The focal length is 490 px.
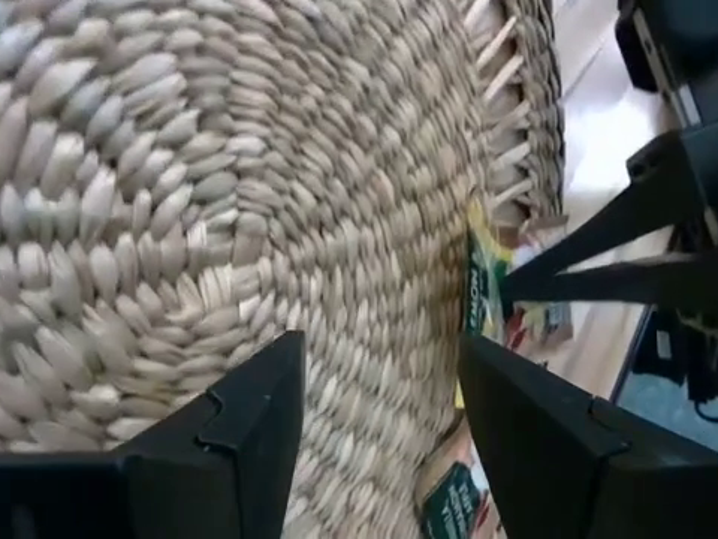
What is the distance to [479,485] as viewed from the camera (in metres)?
0.186

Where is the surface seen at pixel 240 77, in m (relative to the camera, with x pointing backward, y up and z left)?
(-0.103, 0.041, 0.026)

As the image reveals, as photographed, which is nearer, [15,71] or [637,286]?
[15,71]

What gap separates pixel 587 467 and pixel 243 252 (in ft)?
0.254

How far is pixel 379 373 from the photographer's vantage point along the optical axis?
5.69 inches

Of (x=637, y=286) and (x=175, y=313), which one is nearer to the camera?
(x=175, y=313)

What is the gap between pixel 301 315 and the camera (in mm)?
122

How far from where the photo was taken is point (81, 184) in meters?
0.082

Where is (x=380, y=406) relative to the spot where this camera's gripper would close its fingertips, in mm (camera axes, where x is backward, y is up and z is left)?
(-37, -22, 1)

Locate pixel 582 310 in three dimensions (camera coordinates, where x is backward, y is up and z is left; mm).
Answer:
(-289, -24, -133)

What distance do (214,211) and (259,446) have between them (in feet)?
0.177

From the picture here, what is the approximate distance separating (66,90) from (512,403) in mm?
91

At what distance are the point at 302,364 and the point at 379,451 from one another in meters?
0.062

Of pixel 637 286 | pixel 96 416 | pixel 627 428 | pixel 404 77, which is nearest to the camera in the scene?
pixel 627 428

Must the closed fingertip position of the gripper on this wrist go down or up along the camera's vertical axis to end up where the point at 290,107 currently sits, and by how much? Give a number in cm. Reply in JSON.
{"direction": "up", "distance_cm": 5.8}

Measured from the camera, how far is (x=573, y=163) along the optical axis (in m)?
0.254

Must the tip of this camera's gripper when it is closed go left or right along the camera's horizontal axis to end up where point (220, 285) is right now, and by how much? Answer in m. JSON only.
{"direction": "left", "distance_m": 0.038}

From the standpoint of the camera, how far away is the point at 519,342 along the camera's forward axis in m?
0.207

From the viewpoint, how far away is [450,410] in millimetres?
175

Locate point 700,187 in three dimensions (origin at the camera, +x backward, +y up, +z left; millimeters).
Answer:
(-149, 25, -105)

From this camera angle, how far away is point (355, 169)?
13.1 centimetres

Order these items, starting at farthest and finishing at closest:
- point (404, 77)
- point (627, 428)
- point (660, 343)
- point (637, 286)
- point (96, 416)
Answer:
point (660, 343) → point (637, 286) → point (404, 77) → point (96, 416) → point (627, 428)

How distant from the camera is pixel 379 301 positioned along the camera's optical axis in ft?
0.468

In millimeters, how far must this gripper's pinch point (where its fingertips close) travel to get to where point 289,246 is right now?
36

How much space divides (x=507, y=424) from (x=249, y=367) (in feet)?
0.148

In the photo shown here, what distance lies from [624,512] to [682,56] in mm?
158
